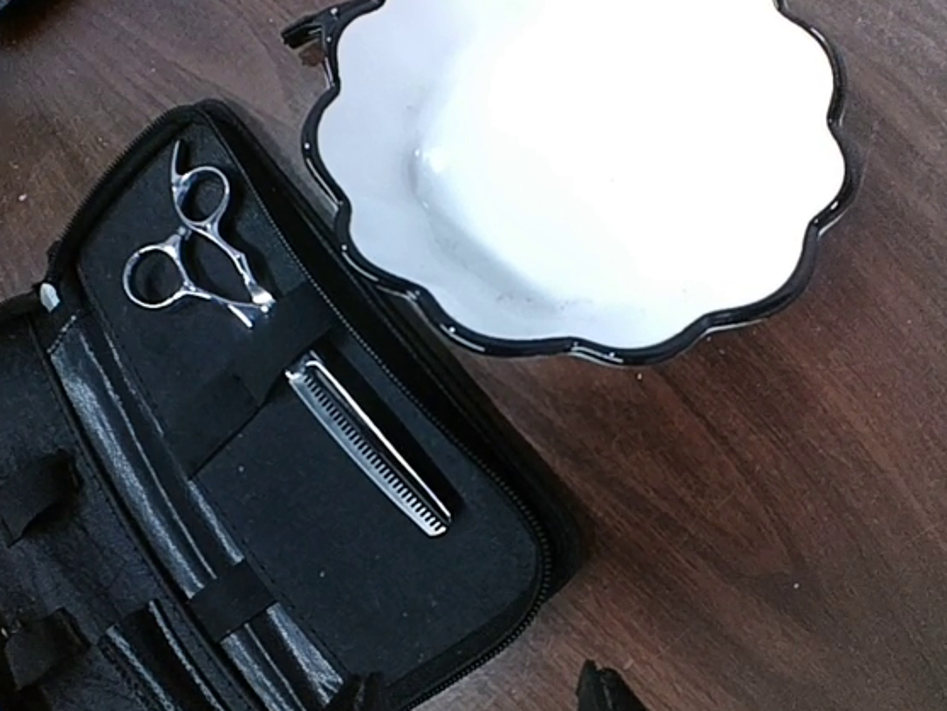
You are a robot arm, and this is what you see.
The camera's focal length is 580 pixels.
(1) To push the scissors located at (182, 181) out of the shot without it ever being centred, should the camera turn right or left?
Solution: Right.
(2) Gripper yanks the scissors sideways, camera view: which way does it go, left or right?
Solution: Right.
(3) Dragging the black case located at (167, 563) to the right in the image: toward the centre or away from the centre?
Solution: Toward the centre.
